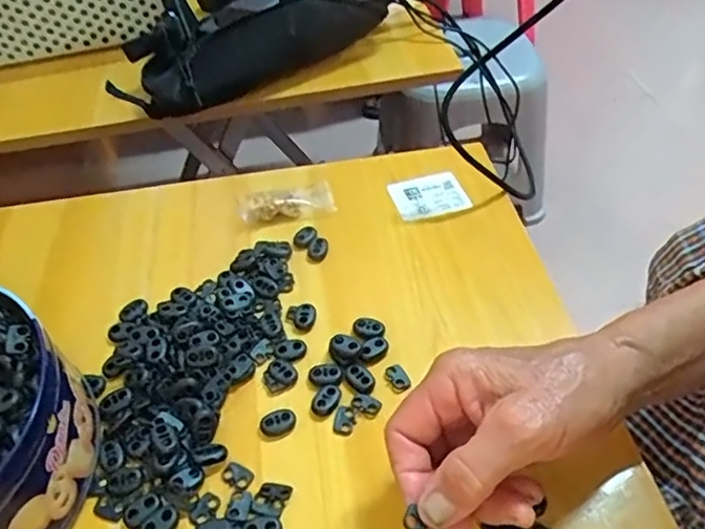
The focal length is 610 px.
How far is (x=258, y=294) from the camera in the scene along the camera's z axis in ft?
1.430

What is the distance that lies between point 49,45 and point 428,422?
0.678 metres

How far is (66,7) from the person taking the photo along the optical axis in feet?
2.259

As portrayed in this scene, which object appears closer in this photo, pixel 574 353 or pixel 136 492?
pixel 574 353

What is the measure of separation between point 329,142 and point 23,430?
4.354 feet

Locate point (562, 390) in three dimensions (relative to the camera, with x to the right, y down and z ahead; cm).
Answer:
(9.5, 5.7, 27.8)

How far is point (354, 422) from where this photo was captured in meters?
0.370

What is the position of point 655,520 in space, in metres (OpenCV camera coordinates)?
(0.160, 0.135, 0.326)

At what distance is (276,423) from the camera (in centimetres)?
36.7

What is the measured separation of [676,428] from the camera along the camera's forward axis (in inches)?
14.66

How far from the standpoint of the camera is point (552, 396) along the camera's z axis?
0.909 feet

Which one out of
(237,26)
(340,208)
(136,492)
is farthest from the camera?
(237,26)

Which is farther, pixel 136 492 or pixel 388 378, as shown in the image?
pixel 388 378

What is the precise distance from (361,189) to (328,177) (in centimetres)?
3.0

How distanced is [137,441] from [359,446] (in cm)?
13.4

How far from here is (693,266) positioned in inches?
14.60

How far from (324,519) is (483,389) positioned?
0.390 feet

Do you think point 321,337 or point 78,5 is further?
point 78,5

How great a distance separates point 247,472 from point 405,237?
218 mm

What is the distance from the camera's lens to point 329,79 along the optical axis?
644 mm

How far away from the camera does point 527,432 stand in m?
0.266

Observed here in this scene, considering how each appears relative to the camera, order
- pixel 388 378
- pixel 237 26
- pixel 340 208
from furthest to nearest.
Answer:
pixel 237 26
pixel 340 208
pixel 388 378

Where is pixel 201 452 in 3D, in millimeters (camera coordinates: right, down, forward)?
(-87, 109, 350)
